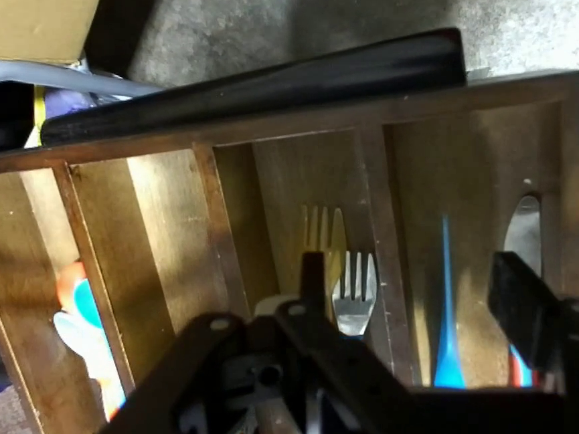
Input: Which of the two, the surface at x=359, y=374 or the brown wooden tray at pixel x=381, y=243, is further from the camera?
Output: the brown wooden tray at pixel x=381, y=243
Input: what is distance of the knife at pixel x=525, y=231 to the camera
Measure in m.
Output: 0.205 m
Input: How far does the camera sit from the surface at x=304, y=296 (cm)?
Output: 13.2 cm
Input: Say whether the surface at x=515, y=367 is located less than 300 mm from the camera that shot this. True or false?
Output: true
